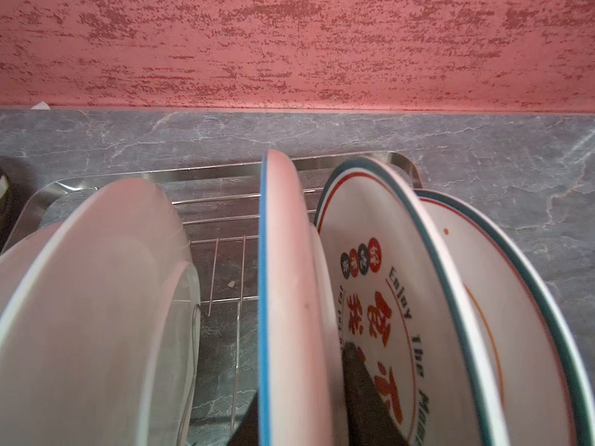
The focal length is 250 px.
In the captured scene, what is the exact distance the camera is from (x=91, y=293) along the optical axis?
8.8 centimetres

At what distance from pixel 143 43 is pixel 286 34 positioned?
20.3 centimetres

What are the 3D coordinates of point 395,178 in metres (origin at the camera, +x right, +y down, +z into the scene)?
(0.034, -0.014, 0.084)

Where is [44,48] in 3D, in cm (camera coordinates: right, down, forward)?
(-36.7, -23.8, 38.1)

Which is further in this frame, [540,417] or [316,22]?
[316,22]

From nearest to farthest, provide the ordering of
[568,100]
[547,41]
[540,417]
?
[540,417] < [547,41] < [568,100]

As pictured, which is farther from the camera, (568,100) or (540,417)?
(568,100)

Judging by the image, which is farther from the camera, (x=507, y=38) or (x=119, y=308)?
(x=507, y=38)

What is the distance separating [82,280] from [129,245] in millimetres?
27

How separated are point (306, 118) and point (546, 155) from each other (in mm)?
346

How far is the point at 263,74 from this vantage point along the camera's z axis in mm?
379

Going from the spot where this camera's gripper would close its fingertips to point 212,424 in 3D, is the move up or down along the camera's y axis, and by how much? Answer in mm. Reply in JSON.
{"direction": "down", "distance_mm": 115}

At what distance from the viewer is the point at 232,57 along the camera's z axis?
36.2cm

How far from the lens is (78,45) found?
0.37 m

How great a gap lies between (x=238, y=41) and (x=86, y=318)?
14.45 inches

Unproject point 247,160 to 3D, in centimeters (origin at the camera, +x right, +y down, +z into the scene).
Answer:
(-7.0, -8.3, 35.9)

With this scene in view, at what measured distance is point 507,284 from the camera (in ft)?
0.31

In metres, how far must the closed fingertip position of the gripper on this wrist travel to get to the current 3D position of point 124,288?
0.08

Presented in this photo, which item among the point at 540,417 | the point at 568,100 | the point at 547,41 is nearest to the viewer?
the point at 540,417

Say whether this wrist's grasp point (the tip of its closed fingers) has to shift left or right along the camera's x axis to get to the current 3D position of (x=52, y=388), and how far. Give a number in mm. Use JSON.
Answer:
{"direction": "left", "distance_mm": 69}

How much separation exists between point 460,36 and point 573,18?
0.423ft

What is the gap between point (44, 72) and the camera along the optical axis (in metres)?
0.41

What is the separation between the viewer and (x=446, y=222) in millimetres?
123

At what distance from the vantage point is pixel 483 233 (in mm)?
105

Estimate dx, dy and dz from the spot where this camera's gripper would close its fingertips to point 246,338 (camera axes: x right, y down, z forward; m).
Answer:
(-0.054, 0.058, 0.158)

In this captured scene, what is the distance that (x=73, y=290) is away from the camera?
0.269 ft

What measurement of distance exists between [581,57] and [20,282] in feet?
1.89
